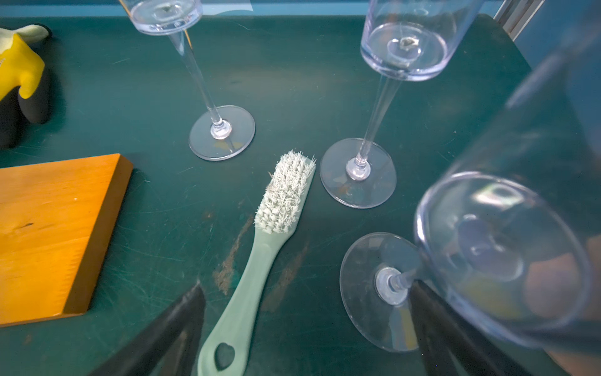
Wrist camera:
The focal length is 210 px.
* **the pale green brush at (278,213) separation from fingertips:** 8 centimeters.
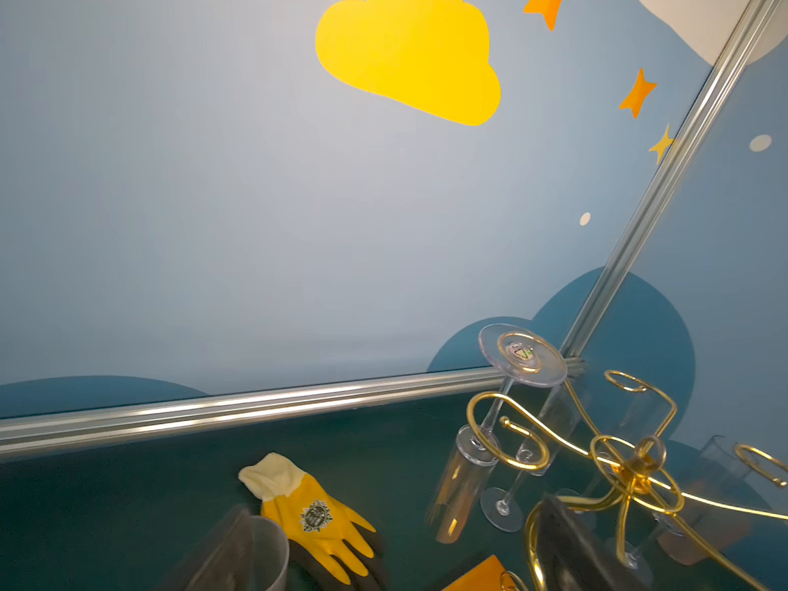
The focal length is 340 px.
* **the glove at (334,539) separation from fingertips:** 40 centimeters.
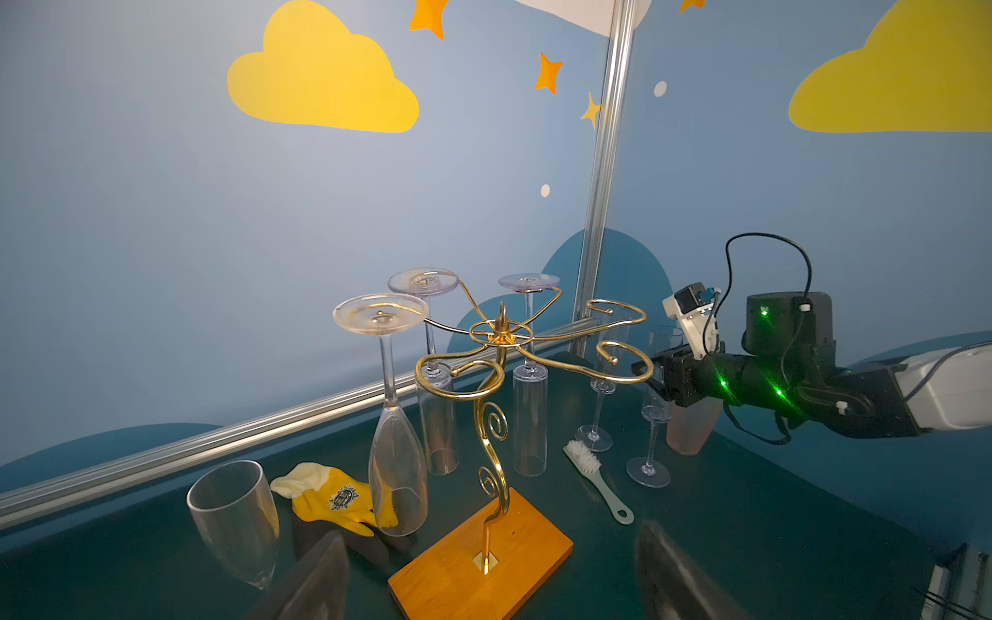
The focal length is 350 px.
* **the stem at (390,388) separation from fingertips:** 22 centimeters.
